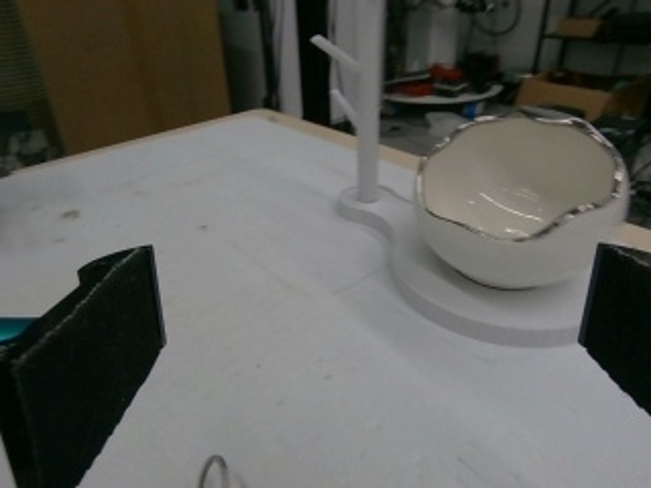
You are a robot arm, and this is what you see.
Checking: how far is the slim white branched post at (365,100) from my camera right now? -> The depth is 37.9 centimeters.
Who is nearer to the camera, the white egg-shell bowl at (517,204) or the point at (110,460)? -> It looks like the point at (110,460) is nearer.
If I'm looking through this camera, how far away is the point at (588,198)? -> 29.5 centimeters.
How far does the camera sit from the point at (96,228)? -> 43.3 centimeters.
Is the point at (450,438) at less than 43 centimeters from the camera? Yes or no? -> yes
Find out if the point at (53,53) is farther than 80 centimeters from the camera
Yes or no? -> yes
